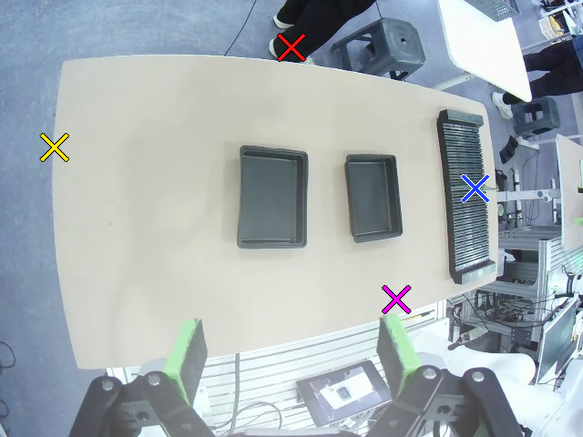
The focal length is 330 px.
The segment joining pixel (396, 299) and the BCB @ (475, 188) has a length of 39.7 centimeters.
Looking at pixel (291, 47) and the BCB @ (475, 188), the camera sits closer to the BCB @ (475, 188).
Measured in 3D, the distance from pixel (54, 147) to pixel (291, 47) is 119.2 centimeters.
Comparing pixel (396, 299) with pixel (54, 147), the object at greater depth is pixel (396, 299).
